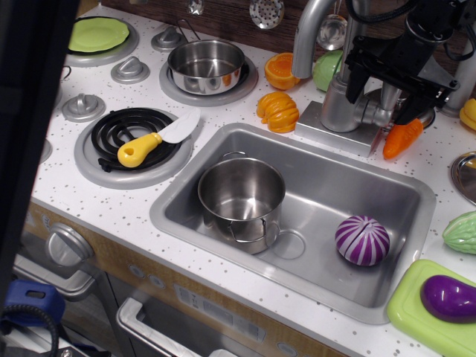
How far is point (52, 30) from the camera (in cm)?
13.2
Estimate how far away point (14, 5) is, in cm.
12.1
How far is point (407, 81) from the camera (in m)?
0.426
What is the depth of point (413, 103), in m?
0.436
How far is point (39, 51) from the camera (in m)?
0.133
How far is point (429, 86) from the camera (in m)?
0.420
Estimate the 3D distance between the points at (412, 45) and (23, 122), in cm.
33.9
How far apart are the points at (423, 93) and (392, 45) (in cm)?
5.3
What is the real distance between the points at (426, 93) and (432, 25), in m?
0.074
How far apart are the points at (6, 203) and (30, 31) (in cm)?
5.9
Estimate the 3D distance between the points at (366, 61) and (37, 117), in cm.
35.0
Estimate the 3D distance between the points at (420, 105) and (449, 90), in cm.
2.7
